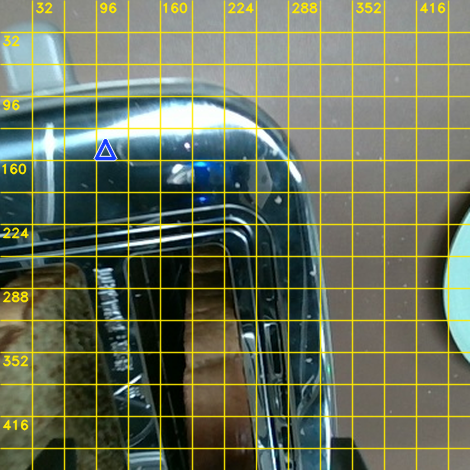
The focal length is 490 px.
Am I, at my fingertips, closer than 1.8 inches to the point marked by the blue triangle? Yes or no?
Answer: No
